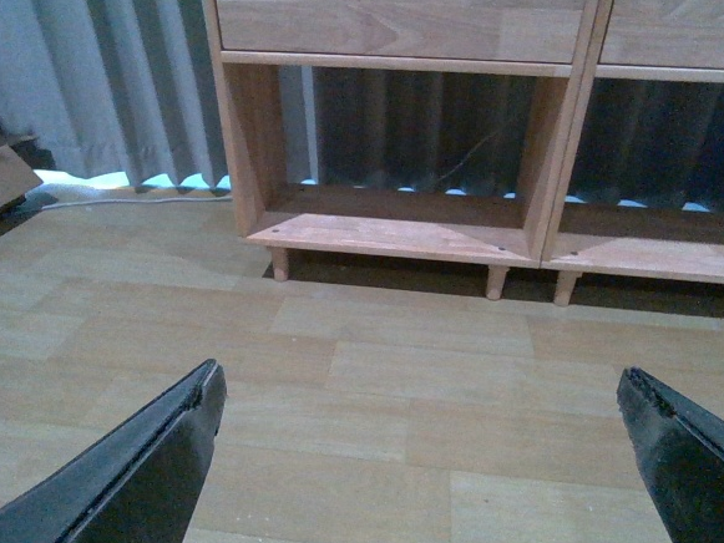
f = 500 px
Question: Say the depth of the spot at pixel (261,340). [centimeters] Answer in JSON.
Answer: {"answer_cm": 91.6}

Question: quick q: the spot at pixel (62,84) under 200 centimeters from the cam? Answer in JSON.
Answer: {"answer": true}

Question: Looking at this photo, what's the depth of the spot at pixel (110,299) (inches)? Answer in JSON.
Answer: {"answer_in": 39.9}

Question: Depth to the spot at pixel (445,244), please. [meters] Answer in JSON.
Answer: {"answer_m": 1.007}

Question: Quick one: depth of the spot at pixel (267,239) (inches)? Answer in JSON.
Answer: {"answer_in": 40.6}

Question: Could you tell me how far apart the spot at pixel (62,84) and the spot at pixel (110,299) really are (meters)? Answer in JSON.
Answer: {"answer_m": 0.569}

